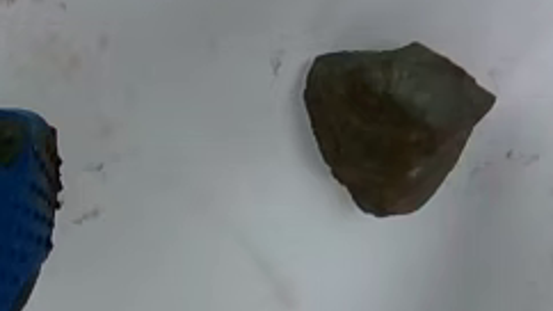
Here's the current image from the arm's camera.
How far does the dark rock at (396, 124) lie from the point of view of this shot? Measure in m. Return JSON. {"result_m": 0.121}
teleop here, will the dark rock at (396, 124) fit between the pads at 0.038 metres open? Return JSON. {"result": true}
